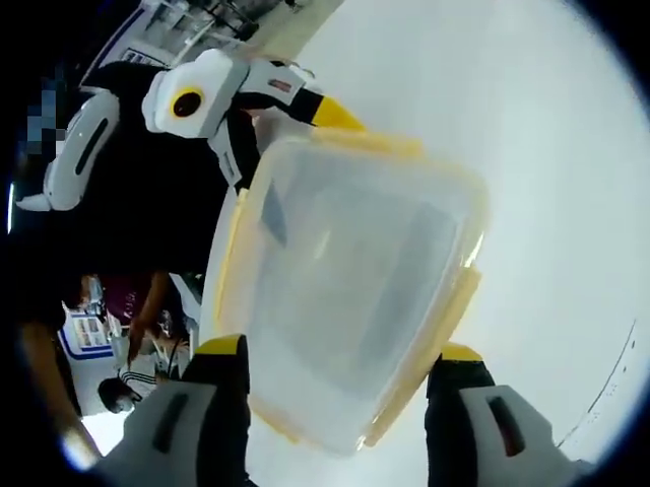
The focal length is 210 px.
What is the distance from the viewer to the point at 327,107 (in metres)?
0.120

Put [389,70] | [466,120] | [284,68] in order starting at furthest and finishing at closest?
[389,70] > [466,120] > [284,68]

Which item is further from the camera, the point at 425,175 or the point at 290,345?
the point at 290,345

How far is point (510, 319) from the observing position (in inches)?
4.90

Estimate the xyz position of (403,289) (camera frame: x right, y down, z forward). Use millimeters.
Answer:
(54, 33, 164)

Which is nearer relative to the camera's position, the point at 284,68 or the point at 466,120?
the point at 284,68

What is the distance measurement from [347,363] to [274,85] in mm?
246

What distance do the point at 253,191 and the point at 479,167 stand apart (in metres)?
0.182

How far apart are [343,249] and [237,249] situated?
90mm

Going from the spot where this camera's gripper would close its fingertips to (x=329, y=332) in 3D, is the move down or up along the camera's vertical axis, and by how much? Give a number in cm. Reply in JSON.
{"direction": "down", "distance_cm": 2.3}

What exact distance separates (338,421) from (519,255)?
24.0 cm

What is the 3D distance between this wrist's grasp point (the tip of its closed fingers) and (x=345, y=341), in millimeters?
61

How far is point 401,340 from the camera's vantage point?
0.530ft

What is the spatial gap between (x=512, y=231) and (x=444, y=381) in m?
0.133

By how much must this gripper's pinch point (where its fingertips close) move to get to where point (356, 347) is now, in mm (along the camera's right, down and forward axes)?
(7, 34, 49)

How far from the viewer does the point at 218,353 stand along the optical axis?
7.9 centimetres

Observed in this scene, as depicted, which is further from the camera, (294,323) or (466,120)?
(294,323)

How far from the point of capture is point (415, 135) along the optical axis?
6.48 inches

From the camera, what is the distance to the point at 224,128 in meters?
0.159

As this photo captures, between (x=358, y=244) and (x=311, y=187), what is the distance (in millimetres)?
75

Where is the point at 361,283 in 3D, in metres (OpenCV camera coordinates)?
(0.021, 0.030, 0.179)

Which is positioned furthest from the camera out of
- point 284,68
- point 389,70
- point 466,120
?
point 389,70

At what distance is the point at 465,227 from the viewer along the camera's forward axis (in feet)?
0.480

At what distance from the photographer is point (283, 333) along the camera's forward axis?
0.210m

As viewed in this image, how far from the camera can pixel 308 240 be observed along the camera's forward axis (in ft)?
0.665

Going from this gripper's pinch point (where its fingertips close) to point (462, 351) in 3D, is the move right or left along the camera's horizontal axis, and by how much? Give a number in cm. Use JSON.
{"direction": "right", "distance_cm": 5.1}

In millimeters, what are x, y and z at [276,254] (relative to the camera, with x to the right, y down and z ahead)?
(-62, 6, 218)
